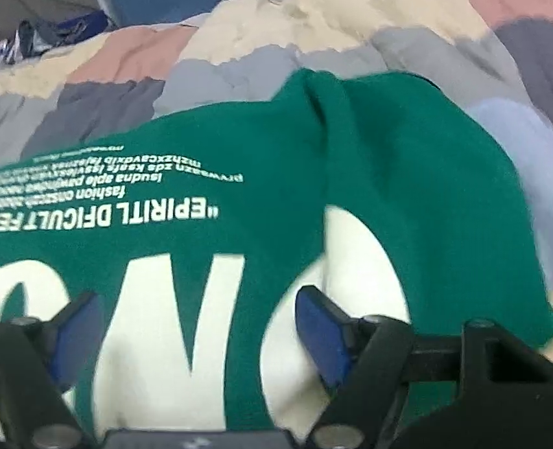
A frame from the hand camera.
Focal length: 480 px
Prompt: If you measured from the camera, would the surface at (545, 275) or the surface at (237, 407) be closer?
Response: I'd say the surface at (237, 407).

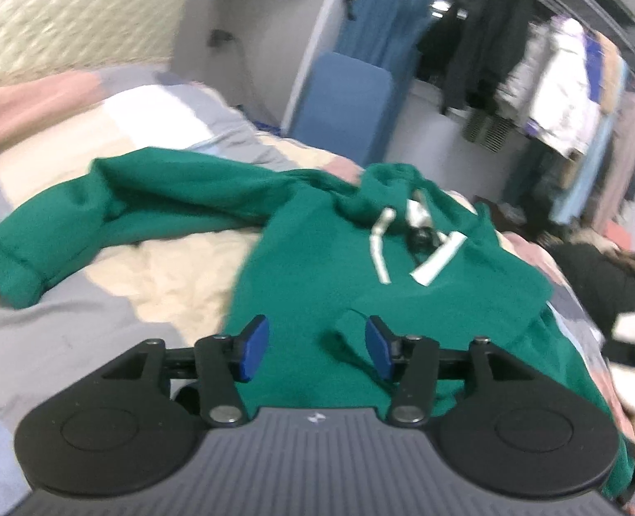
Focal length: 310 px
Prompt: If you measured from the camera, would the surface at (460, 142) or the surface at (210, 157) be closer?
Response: I'd say the surface at (210, 157).

